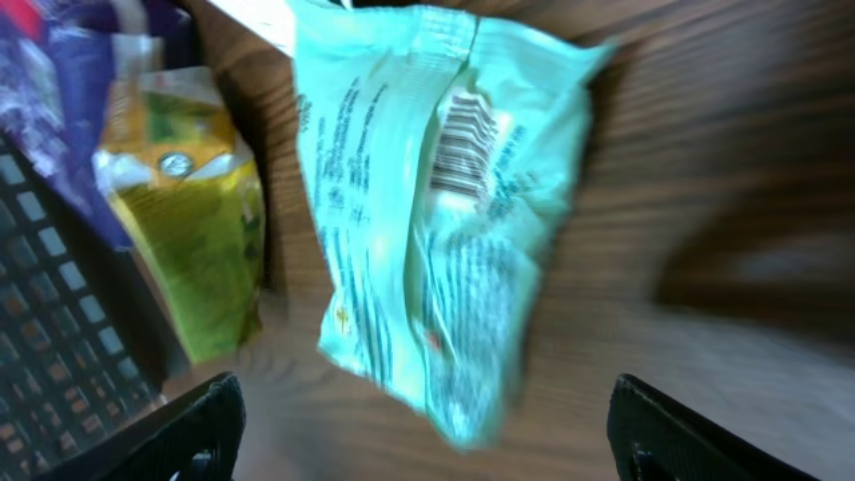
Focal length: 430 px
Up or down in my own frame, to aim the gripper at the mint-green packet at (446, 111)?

Up.

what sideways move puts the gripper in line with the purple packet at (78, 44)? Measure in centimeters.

12.7 cm left.

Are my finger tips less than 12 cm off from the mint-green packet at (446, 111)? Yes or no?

Yes.

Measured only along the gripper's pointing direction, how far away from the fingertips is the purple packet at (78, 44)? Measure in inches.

Roughly 3.9 in.

